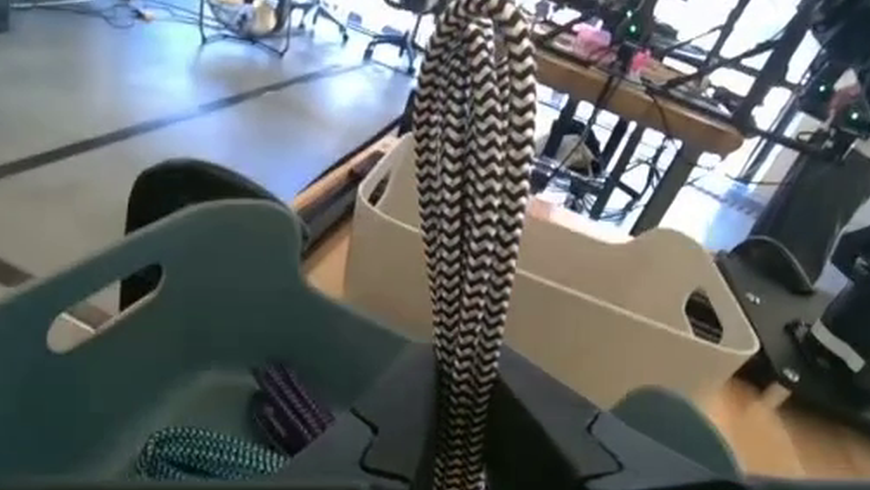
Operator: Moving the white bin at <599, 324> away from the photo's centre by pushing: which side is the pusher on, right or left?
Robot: Left.
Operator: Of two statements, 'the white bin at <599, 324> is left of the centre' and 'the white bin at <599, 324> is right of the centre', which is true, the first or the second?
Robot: The second.
